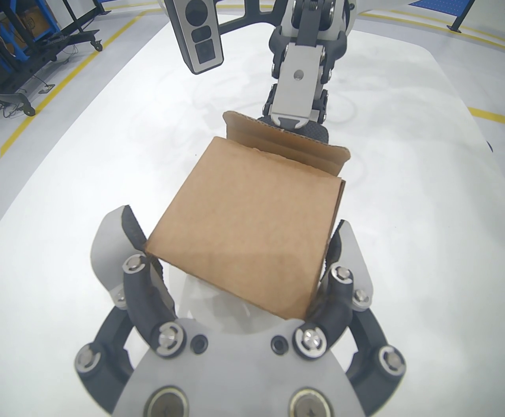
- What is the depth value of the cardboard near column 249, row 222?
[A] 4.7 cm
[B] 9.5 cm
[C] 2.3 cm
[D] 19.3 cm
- B
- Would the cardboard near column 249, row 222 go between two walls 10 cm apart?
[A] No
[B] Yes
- B
